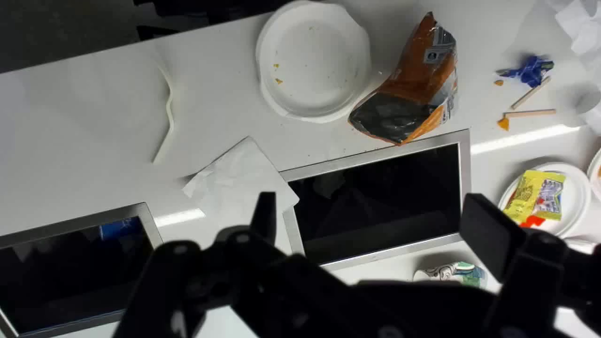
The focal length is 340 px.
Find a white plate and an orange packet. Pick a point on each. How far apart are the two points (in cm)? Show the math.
White plate: at (319, 61), depth ≈ 43.9 cm
Orange packet: at (415, 82), depth ≈ 35.3 cm
Gap across the image ≈ 10.7 cm
Depth gap = 43.9 - 35.3 = 8.6 cm
Distance = √(gap across the image² + depth gap²) = √(10.7² + 8.6²) = 13.7 cm
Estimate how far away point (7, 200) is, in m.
0.47
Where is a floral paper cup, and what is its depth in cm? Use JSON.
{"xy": [463, 272], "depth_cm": 54.2}
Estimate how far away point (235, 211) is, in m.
0.50
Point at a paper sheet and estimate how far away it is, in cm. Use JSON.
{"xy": [239, 179], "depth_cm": 48.6}
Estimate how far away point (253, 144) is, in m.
0.47
